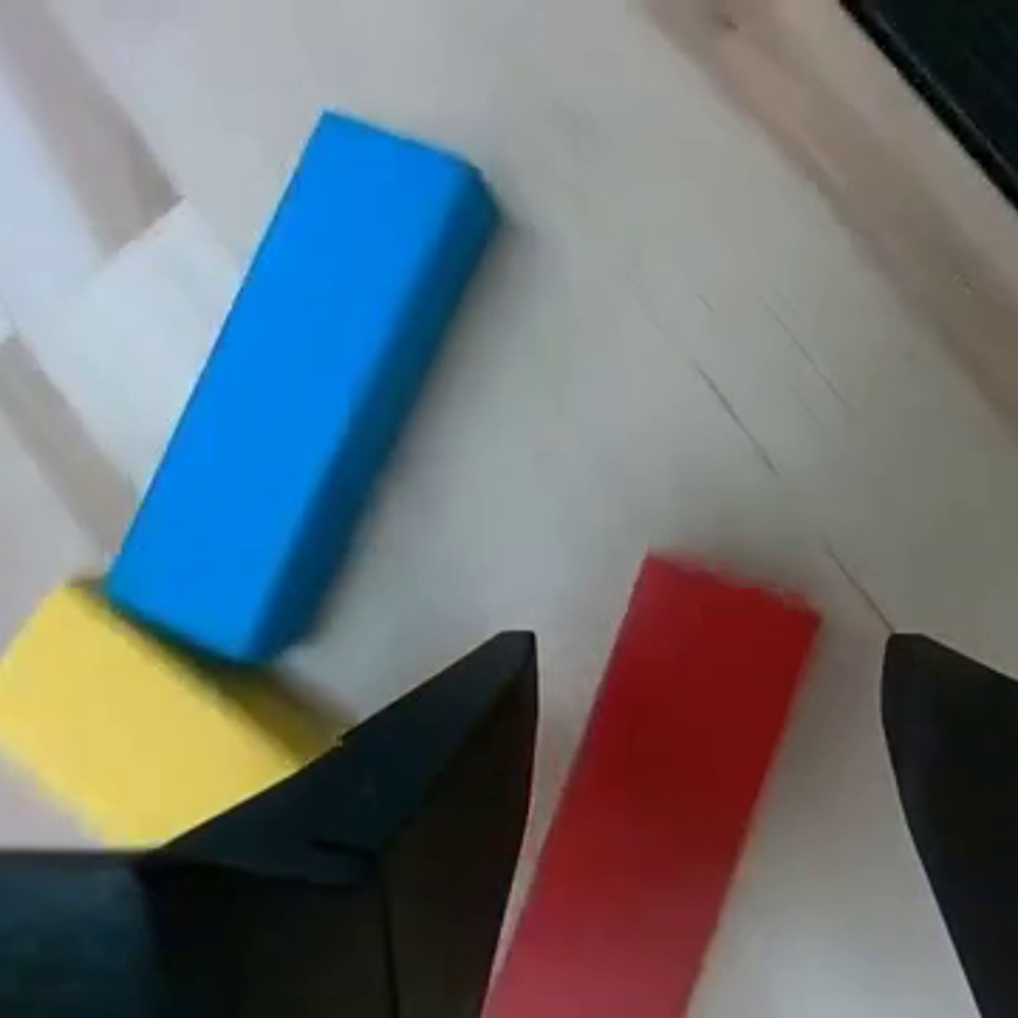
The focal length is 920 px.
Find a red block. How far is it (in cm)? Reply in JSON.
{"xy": [668, 750], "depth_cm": 11.8}
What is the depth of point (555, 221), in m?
0.138
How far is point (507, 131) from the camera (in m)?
0.139
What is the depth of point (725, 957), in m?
0.130
